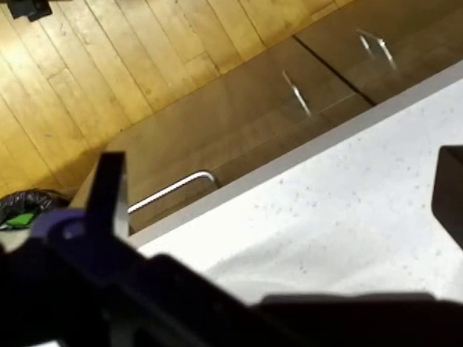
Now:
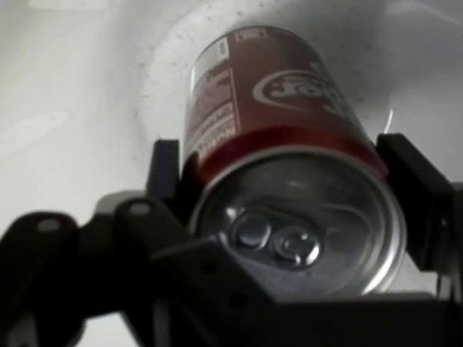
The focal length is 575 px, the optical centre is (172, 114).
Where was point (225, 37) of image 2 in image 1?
hidden
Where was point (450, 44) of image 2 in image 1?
out of view
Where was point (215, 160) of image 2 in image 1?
out of view
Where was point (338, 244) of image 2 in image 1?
out of view
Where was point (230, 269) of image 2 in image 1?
on the gripper
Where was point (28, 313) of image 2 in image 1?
on the gripper
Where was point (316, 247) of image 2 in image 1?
out of view
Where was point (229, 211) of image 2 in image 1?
out of view
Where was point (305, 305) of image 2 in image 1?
on the gripper
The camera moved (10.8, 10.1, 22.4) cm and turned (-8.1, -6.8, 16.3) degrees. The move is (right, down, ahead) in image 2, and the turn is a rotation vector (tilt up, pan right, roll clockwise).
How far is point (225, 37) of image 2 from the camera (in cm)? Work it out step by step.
Same point in image 1: hidden, so can't triangulate
Depth by eye ≈ 20.4 cm
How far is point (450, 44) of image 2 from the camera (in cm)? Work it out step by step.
Same point in image 1: out of view, so can't triangulate
Depth by eye ≈ 21.4 cm
